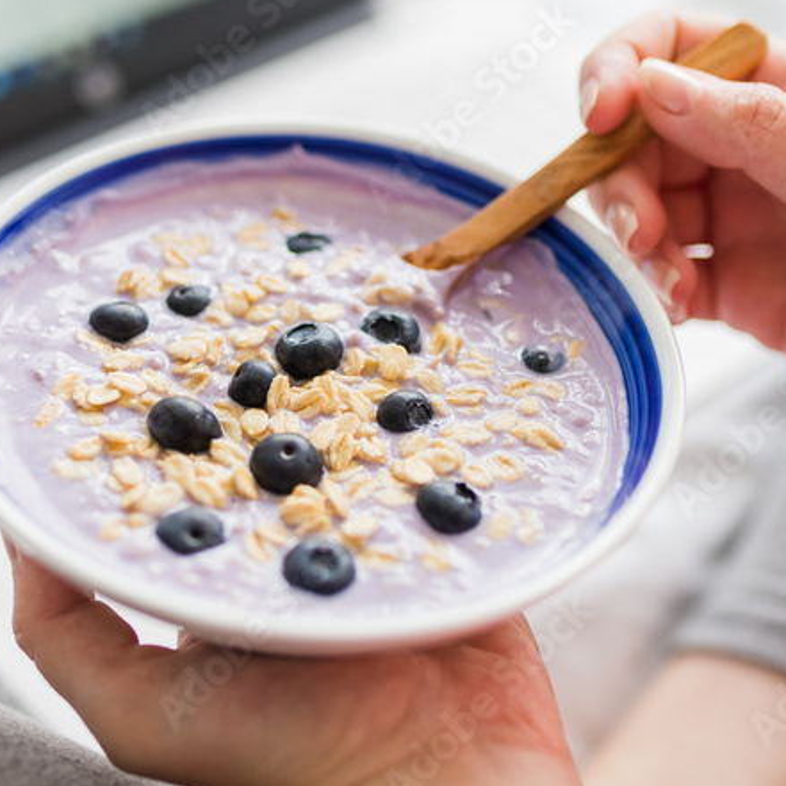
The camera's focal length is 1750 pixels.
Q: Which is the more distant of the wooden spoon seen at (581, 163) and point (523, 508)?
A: The wooden spoon seen at (581, 163).
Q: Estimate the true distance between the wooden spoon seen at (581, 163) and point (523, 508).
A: 10.8 cm.
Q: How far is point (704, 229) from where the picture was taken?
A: 52.1 cm.
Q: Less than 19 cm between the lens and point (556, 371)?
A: Nope.
